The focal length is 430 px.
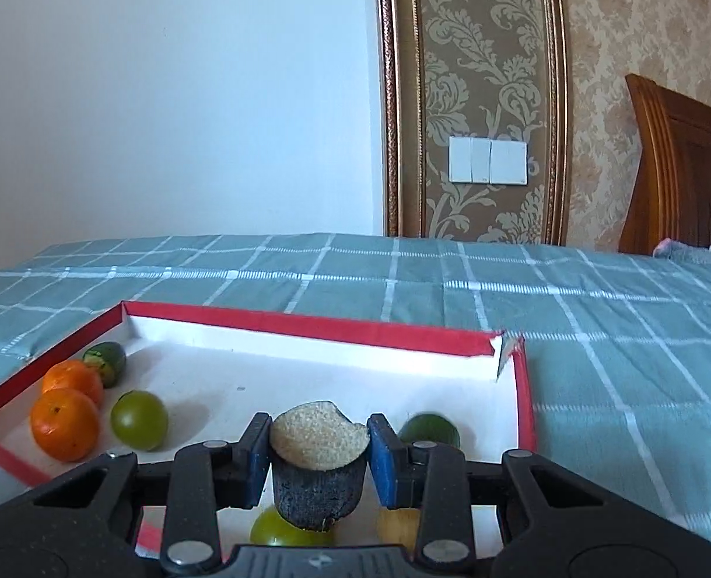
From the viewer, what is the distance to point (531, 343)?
0.339 m

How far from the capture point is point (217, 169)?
32.63 inches

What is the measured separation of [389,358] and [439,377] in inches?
1.44

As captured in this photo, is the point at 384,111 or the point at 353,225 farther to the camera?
the point at 353,225

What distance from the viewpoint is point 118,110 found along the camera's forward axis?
0.753m

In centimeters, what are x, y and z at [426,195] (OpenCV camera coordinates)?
(13.7, -17.9, 82.1)

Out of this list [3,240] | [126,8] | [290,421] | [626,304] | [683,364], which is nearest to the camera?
[290,421]

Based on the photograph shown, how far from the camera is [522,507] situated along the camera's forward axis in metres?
0.066

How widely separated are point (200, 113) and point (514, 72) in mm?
632

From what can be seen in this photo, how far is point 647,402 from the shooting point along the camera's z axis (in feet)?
0.832

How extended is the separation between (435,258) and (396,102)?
36.8 cm

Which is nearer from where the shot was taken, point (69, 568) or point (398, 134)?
point (69, 568)

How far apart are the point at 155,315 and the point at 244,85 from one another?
61.8 centimetres

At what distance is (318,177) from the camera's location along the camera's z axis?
2.831 feet

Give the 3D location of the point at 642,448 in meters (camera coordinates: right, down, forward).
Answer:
(0.180, 0.093, 0.213)

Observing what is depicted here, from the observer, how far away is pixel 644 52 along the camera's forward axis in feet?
2.669

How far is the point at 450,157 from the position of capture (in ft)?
2.624

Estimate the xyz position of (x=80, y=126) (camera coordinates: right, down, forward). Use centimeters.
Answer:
(-57.4, -35.8, 74.7)

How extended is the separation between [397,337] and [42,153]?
913 millimetres

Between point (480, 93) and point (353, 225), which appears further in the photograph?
point (353, 225)

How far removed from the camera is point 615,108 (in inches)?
33.71

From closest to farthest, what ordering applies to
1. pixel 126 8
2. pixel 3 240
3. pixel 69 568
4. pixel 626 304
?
1. pixel 69 568
2. pixel 626 304
3. pixel 126 8
4. pixel 3 240

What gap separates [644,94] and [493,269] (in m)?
0.756
